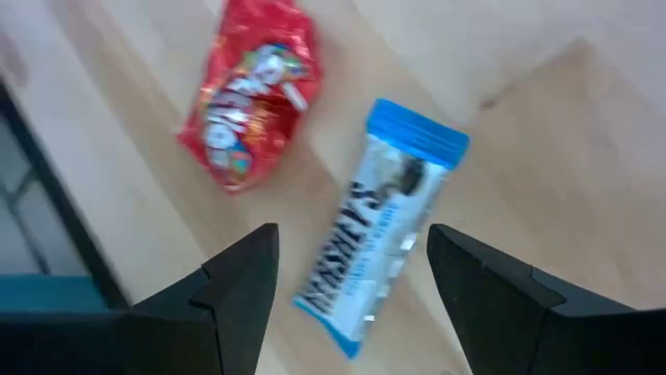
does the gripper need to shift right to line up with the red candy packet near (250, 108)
Nope.
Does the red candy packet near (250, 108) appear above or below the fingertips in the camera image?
Above.
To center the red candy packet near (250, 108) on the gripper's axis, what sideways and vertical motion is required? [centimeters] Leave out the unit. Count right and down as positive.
[-4.0, -3.8]
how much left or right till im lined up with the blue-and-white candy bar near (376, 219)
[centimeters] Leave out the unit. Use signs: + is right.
0.5
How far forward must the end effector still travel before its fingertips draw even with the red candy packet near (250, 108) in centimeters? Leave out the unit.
3.1
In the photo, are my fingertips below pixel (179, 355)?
Nope.
